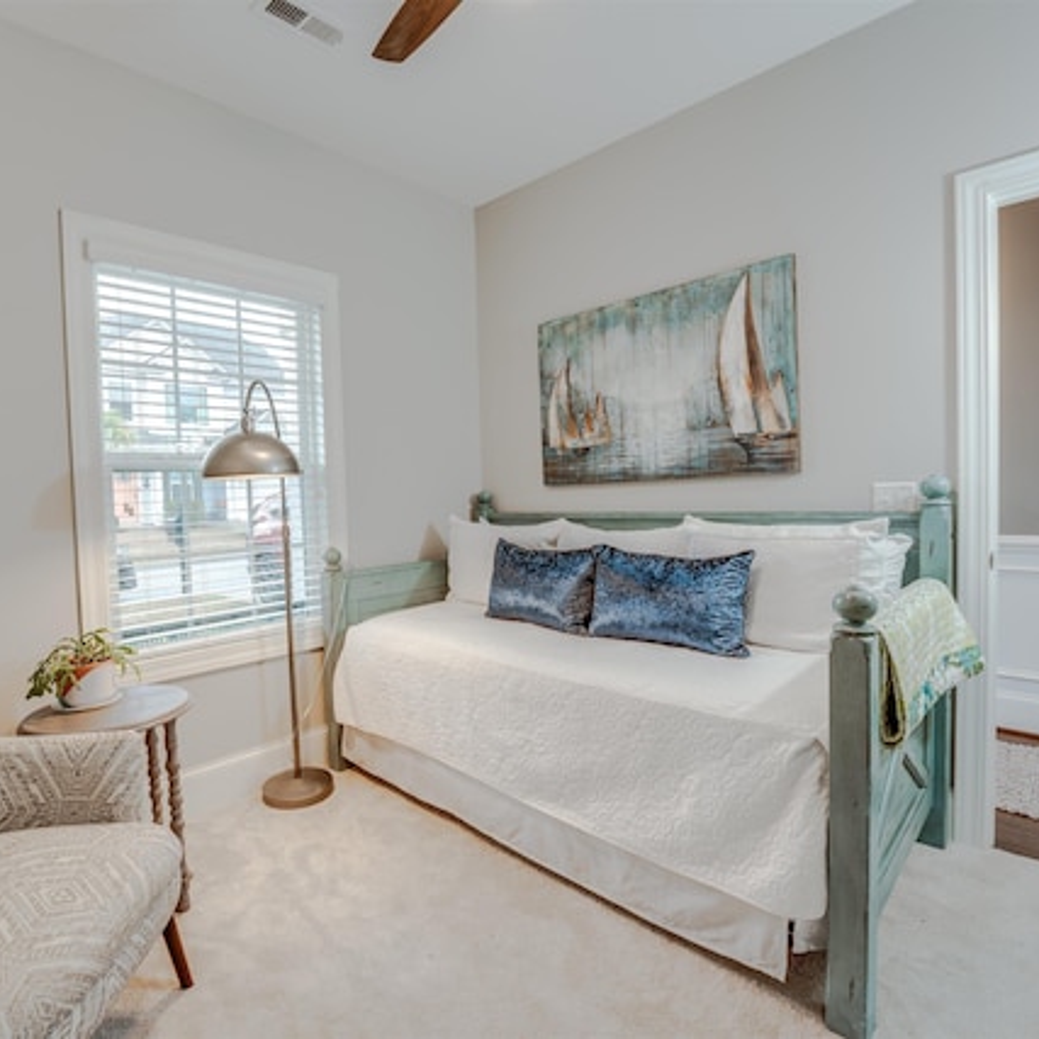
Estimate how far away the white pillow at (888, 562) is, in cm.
191.9
